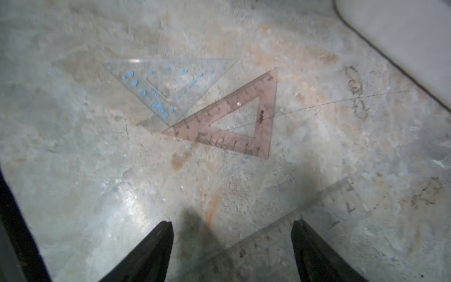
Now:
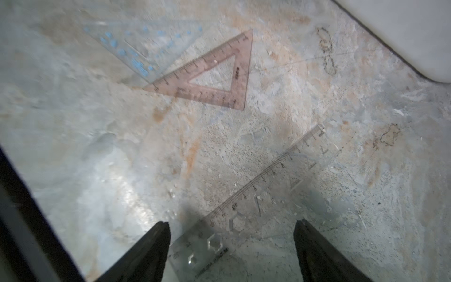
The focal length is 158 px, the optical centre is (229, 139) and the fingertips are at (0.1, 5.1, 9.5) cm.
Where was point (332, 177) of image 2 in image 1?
[366, 241]
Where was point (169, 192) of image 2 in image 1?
[185, 254]
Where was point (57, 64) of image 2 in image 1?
[77, 103]
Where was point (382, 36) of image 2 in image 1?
[416, 77]
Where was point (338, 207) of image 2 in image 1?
[375, 279]
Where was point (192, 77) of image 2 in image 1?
[214, 121]
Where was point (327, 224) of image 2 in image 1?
out of view
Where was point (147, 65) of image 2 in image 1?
[168, 106]
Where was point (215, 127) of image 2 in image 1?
[237, 177]
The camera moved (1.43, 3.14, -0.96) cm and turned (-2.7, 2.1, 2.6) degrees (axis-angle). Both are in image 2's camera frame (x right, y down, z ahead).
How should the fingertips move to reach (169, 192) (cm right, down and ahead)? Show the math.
Match in image 1: (185, 254)
Lens distortion: small
With the camera's turn undone = (185, 254) rotated by (2.7, -2.1, -2.6) degrees = (185, 246)
Disparity in y = 246 − 192 = 54 px
Pixels from centre = 246 − 139 = 107 px
Depth = (focal length × move down − pixels from centre × move ahead) ÷ disparity = (158 × 3.14 − 107 × (-0.96)) ÷ 54 = (496.12 − (-102.72)) ÷ 54 = 598.84 ÷ 54 = 11.1 cm
Right of the camera ≈ -4.2 cm
Down from the camera ≈ 3.5 cm
From the fingertips = (right, down, depth) − fingertips = (-4.2, 3.5, 11.1) − (0.1, 5.1, 9.5) = (-4.3, -1.6, 1.6) cm
Is that point where the fingertips would close? no
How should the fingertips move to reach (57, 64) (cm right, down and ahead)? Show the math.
Match in image 1: (77, 103)
Lens distortion: small
With the camera's turn undone = (77, 103) rotated by (2.7, -2.1, -2.6) degrees = (62, 101)
Disparity in y = 101 − 64 = 37 px
Pixels from centre = 101 − 139 = -38 px
Depth = (focal length × move down − pixels from centre × move ahead) ÷ disparity = (158 × 3.14 − (-38) × (-0.96)) ÷ 37 = (496.12 − 36.48) ÷ 37 = 459.64 ÷ 37 = 12.4 cm
Right of the camera ≈ -13.5 cm
Down from the camera ≈ -5.5 cm
From the fingertips = (right, down, depth) − fingertips = (-13.5, -5.5, 12.4) − (0.1, 5.1, 9.5) = (-13.6, -10.6, 2.9) cm
Is that point where the fingertips would close? no
